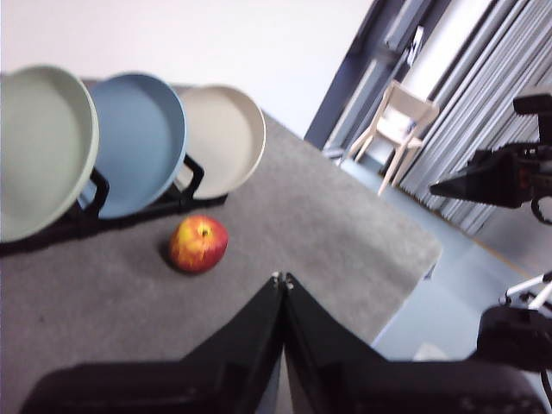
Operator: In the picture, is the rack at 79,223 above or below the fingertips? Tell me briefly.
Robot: In the picture, the rack at 79,223 is above the fingertips.
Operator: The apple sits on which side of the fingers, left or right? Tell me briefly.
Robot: Easy: left.
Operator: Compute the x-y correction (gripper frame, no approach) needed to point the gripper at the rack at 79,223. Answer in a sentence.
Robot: To line the gripper up with the rack at 79,223 in its own frame, it should move 247 mm left and 114 mm down.
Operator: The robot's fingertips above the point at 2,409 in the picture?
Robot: Yes.
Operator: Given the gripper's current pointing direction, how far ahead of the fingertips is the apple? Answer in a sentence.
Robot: It's 326 mm.
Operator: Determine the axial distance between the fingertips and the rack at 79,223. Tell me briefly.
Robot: Approximately 328 mm.
